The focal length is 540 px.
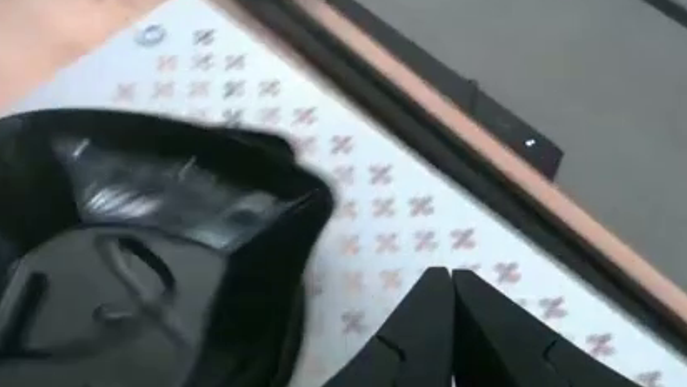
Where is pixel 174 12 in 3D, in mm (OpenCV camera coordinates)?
(-59, -64, 199)

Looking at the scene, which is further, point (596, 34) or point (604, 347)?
point (596, 34)

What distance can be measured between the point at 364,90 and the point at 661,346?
9.14 inches

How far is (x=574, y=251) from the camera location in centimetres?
28.8

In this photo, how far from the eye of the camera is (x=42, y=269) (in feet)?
0.420

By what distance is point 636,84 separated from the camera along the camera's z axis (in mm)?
1388

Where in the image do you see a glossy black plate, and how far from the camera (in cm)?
[99, 281], 12.7 cm

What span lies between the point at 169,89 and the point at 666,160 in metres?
1.395

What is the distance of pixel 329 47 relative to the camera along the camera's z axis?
34.6 centimetres

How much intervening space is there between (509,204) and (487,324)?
9.32 inches

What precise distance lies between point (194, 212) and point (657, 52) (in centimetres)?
164.8

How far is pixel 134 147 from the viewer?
0.433ft

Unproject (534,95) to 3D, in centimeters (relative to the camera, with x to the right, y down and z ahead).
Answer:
(49.9, -25.4, 137.4)

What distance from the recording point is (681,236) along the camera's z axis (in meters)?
1.187

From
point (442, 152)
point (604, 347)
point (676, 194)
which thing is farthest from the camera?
point (676, 194)

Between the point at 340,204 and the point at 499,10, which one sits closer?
the point at 340,204

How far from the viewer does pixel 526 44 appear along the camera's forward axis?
145.5 cm

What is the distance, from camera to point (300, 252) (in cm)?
12.8
